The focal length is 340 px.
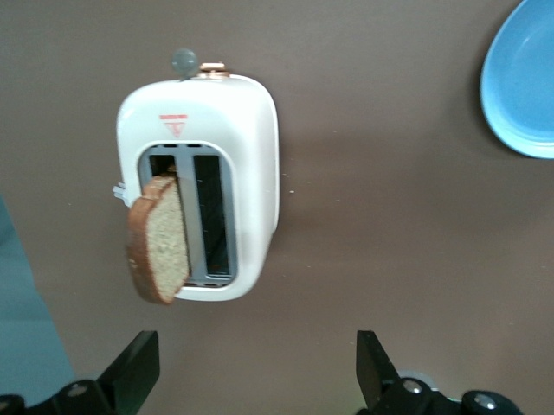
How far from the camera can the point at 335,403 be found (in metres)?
0.626

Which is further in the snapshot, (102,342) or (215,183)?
(102,342)

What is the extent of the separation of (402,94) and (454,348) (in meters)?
0.421

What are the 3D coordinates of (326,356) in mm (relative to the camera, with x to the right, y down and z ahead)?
(81, 254, 584)

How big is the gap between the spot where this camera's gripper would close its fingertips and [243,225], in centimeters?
16.0

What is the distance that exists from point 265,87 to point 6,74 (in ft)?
1.142

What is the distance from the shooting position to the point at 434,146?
429 mm

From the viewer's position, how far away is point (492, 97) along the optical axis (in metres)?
0.385

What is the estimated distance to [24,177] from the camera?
0.500 metres

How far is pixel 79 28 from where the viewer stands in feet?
1.358

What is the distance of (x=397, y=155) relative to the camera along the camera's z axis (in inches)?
17.24

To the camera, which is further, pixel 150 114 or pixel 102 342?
pixel 102 342

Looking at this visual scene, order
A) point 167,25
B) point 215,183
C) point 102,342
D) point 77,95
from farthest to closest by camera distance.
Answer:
point 102,342 > point 77,95 > point 167,25 > point 215,183

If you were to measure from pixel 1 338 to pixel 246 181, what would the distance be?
66.3 centimetres

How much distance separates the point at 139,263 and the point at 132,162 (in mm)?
96

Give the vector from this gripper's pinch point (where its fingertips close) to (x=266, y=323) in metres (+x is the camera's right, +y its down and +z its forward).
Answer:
(-0.014, 0.129, 0.404)

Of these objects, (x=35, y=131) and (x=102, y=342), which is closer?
(x=35, y=131)

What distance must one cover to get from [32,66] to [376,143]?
0.462 meters

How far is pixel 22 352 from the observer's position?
2.126 feet

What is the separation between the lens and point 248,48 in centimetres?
40.6

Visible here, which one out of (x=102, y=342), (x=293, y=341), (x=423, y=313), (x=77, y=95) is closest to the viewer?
(x=77, y=95)

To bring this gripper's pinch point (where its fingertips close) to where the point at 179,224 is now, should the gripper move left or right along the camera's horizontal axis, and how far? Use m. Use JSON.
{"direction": "left", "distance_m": 0.085}

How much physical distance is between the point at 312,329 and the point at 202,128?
40.7 centimetres

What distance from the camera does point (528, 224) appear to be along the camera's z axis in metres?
0.457

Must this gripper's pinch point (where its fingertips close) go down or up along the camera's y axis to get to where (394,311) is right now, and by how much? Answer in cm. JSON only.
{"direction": "down", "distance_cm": 9.8}

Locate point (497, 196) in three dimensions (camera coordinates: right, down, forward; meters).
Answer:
(0.291, -0.020, 0.446)

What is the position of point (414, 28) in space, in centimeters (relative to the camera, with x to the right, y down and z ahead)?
(15.3, -21.0, 38.1)
